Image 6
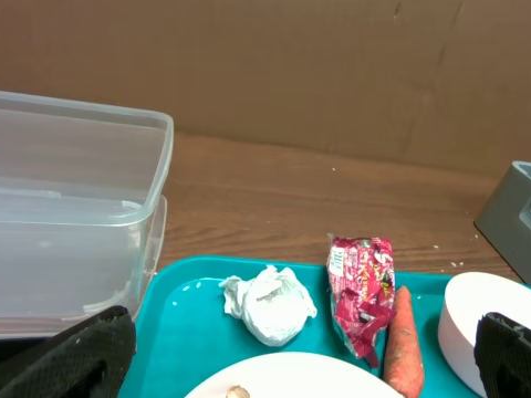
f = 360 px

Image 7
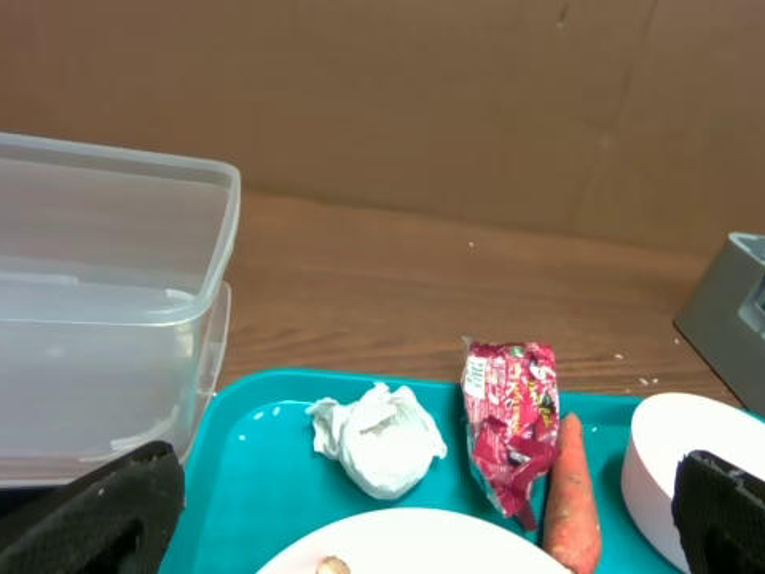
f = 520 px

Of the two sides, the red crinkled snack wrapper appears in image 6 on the right.
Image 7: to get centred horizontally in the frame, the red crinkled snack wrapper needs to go left.
